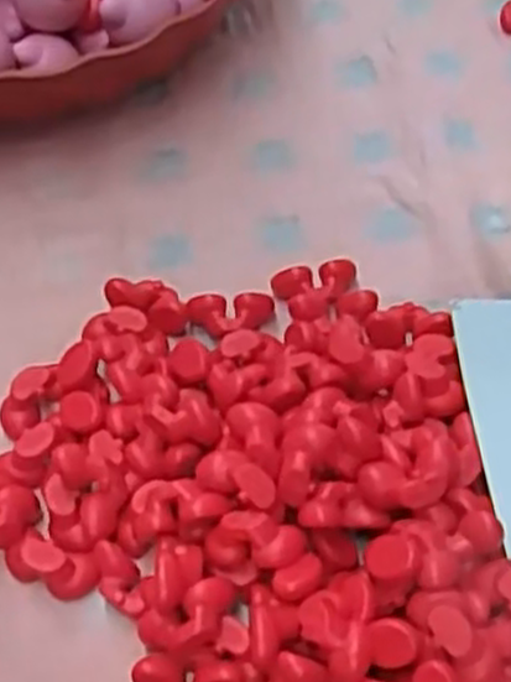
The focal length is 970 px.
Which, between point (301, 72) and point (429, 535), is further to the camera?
point (301, 72)

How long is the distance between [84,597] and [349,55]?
26.1 centimetres

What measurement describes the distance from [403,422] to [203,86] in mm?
187

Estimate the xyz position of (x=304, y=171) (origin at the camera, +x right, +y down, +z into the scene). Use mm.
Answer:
(20, -68, 395)

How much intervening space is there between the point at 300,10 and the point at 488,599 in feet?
0.943

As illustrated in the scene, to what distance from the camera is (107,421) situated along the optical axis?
320mm

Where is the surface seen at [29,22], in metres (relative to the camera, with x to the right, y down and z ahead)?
(-0.087, -0.122, 0.389)

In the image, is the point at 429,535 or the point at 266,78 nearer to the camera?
the point at 429,535

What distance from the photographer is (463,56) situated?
0.428m

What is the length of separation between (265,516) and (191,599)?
1.28 inches

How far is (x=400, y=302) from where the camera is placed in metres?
0.354

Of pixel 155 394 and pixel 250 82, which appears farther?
pixel 250 82

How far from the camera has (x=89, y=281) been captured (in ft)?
1.194

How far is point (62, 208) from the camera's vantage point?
38.5 cm

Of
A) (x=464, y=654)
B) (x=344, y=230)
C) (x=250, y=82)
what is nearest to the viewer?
(x=464, y=654)

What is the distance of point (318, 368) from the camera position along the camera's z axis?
1.042 feet

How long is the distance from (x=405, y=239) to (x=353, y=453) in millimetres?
113

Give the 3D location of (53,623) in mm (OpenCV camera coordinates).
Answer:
(-63, 88, 299)

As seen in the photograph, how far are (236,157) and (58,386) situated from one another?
0.423ft

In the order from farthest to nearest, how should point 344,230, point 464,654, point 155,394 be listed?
1. point 344,230
2. point 155,394
3. point 464,654

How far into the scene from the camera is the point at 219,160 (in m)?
0.402

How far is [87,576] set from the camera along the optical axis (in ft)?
0.987

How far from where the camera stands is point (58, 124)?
0.404 metres
